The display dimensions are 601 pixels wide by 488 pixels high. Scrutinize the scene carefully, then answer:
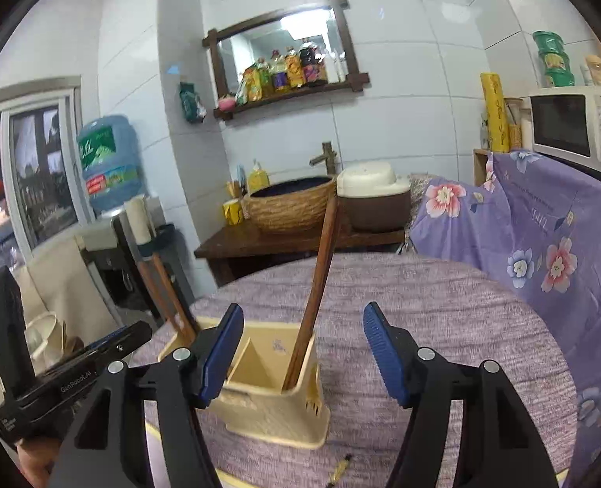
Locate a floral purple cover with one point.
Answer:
(537,227)

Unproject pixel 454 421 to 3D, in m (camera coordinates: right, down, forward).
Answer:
(0.178, 0.206, 0.177)

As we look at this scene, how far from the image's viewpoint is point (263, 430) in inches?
8.00

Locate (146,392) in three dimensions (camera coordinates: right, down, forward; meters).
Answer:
(-0.056, 0.053, 0.061)

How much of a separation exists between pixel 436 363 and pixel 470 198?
2.384ft

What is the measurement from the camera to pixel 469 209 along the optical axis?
58.5 centimetres

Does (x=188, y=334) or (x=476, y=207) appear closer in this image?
(x=188, y=334)

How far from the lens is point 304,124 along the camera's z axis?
103.6 cm

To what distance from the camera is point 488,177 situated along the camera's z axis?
723 millimetres

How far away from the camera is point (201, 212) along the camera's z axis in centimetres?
97.6

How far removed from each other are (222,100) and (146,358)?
1.087m

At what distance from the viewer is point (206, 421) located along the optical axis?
248 mm

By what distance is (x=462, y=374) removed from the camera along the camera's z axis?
0.207ft

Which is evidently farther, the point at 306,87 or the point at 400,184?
the point at 306,87

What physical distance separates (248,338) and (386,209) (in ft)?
1.839

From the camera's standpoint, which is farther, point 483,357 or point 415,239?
point 415,239

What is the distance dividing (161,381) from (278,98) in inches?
44.82

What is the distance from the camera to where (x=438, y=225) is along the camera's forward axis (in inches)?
24.69
